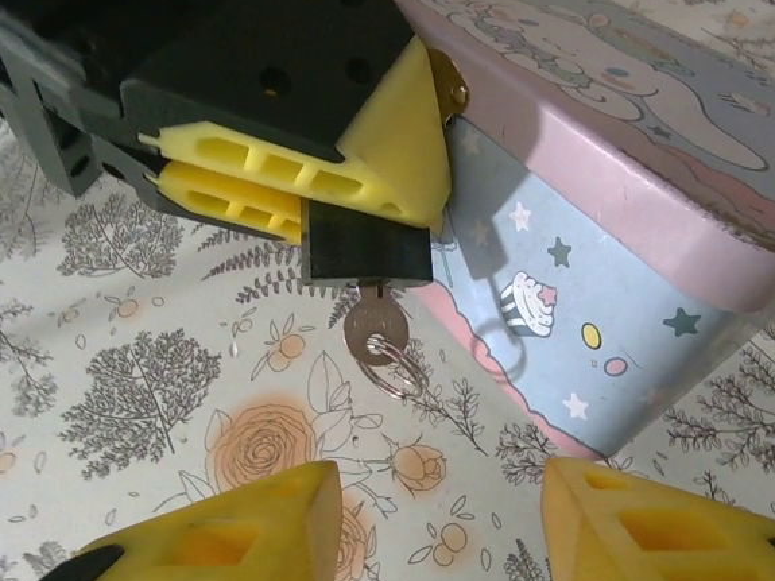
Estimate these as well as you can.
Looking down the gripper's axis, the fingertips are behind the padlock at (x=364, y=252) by 0.05 meters.
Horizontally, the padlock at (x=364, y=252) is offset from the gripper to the left.
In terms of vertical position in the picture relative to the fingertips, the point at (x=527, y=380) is further up.
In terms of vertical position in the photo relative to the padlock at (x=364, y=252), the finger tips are further down.
